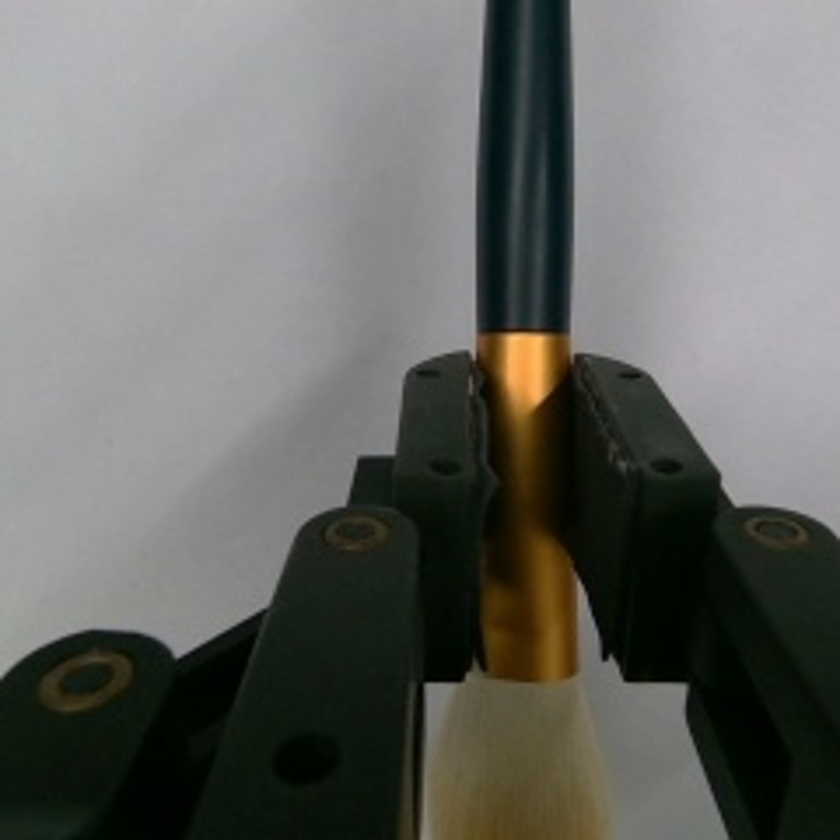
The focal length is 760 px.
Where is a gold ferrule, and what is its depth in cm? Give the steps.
Location: (519, 358)
Opposite edges: (524, 333), (529, 680)
Size in the image = √((529 − 524)² + (680 − 333)²) = 347 px
Real size ≈ 4.1 cm
Depth = focal length × real size / size in the image = 760 × 4.1 / 347 = 9.0 cm
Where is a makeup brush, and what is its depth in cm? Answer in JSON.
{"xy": [516, 761], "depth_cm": 8.7}
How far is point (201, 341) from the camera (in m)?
0.14
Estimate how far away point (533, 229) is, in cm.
8.6
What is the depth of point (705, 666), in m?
0.08
